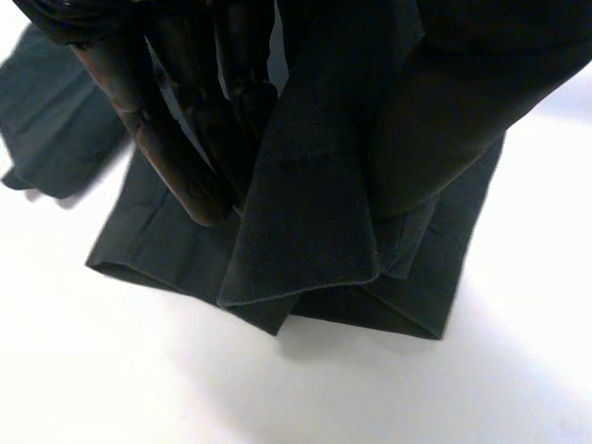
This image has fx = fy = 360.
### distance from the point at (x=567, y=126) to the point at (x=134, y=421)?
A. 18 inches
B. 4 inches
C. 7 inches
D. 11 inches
D

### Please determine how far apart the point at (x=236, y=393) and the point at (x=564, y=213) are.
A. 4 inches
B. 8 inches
B

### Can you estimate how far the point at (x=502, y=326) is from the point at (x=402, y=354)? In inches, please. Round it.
2 inches.

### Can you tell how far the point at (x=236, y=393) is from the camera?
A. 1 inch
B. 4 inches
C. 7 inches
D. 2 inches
C

